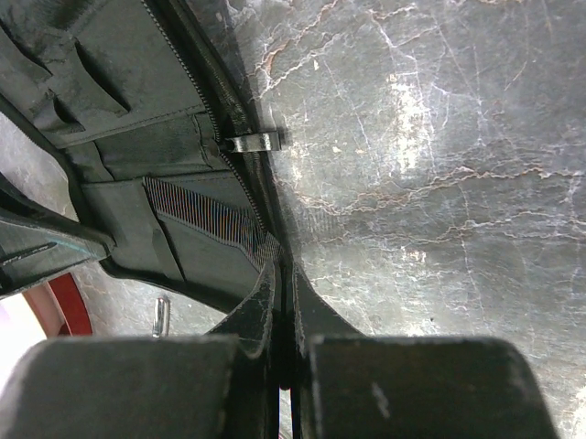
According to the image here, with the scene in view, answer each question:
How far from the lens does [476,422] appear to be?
30 mm

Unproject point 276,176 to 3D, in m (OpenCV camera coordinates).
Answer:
(-0.007, -0.021, 0.172)

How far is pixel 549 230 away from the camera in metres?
0.111

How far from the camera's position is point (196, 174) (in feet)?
0.650

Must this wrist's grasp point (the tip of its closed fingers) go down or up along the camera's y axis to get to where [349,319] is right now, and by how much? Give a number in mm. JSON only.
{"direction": "down", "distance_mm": 29}

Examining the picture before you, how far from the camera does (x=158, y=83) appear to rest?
0.179 meters

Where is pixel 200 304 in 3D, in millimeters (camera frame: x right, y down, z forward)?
(-68, 63, 268)

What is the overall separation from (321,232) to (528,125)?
3.59 inches

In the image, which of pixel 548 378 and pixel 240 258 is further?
pixel 240 258

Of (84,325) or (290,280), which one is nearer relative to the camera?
(290,280)

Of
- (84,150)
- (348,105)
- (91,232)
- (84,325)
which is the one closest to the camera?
(348,105)

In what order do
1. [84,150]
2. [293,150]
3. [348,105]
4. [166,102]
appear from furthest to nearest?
[84,150]
[166,102]
[293,150]
[348,105]

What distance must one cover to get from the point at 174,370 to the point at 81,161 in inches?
11.65

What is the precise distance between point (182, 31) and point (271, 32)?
38mm

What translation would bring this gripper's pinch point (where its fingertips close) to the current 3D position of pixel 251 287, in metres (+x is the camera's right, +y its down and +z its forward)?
(-0.022, 0.019, 0.064)

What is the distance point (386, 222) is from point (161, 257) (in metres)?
0.182

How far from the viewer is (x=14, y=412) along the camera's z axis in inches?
1.20

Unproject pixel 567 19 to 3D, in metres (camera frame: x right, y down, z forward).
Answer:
(0.070, -0.051, 0.090)

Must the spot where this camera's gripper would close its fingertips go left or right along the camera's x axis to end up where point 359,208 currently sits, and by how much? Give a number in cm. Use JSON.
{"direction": "right", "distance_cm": 3.0}

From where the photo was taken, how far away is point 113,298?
1.264ft

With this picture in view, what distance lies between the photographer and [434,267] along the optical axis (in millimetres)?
140

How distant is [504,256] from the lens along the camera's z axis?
122 millimetres

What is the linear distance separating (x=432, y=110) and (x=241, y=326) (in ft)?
0.299

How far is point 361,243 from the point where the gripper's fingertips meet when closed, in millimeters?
35

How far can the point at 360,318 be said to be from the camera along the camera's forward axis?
175 millimetres

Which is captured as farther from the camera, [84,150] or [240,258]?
[84,150]

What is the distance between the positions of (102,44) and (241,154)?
0.329 ft
